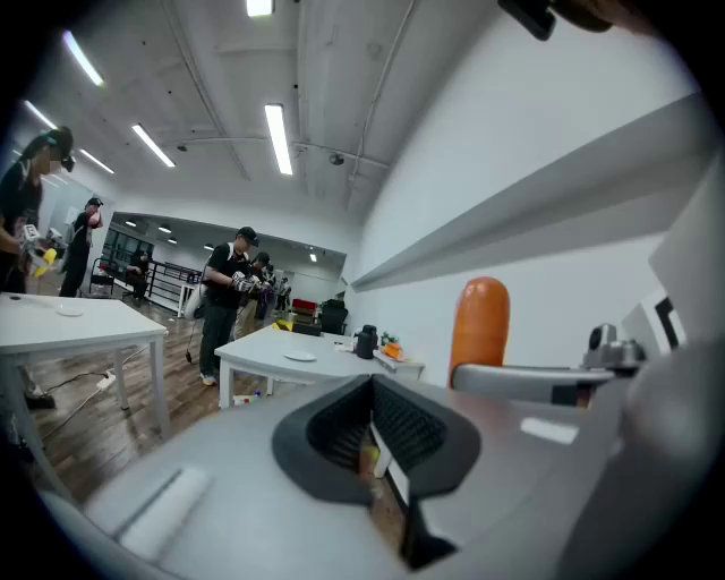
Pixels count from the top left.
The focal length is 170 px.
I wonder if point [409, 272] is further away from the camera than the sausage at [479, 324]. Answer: yes
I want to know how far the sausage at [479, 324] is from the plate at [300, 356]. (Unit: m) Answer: 0.9 m
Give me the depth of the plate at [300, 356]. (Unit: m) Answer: 0.8 m
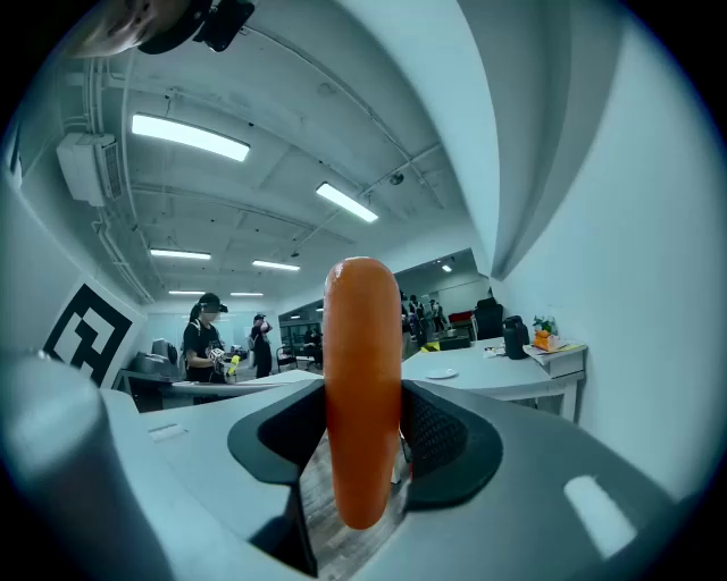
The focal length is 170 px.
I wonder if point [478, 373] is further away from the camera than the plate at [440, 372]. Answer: no
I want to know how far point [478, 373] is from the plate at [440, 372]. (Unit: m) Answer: 0.2 m
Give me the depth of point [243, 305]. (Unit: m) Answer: 5.4 m
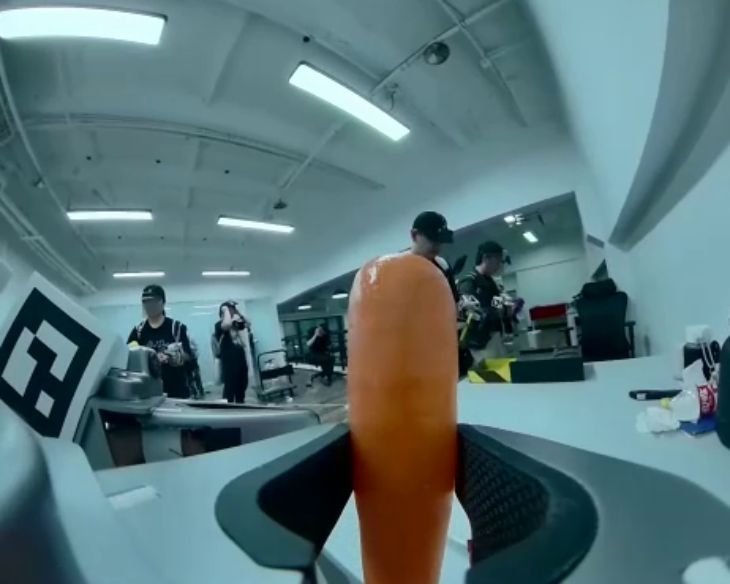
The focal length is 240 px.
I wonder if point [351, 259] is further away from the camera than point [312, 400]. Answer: yes
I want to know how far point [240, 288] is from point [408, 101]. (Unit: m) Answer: 5.4 m
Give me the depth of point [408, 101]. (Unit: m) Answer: 2.1 m
